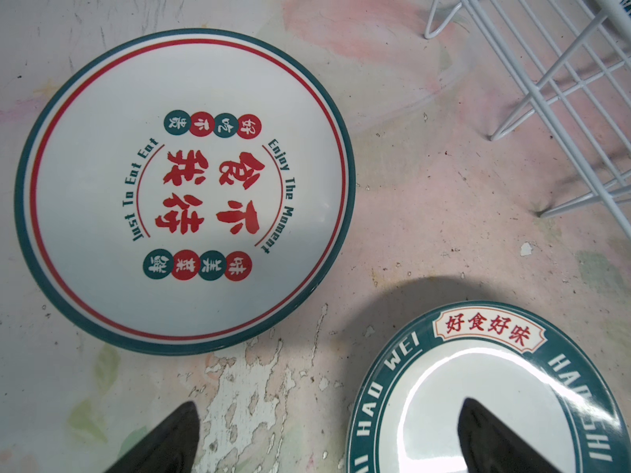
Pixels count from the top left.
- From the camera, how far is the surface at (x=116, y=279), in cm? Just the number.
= 17
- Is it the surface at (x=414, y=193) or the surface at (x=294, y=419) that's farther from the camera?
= surface at (x=414, y=193)
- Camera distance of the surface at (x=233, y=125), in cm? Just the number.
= 20
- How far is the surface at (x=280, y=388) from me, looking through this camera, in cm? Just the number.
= 18
